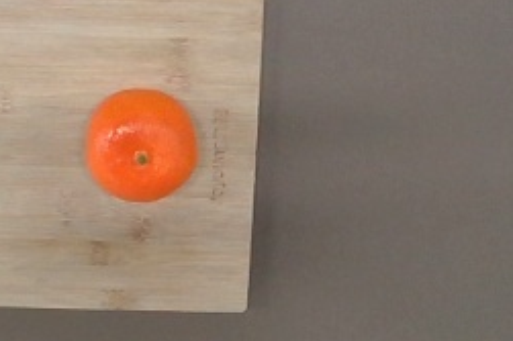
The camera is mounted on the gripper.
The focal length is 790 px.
Would a computed width ratio of the orange at column 142, row 141 over the cutting board at column 31, row 52 below one be a mistake?
a) no
b) yes
a)
At the same distance, could all of the orange at column 142, row 141 be captured in a frame sized to just contain the cutting board at column 31, row 52?
a) no
b) yes
b)
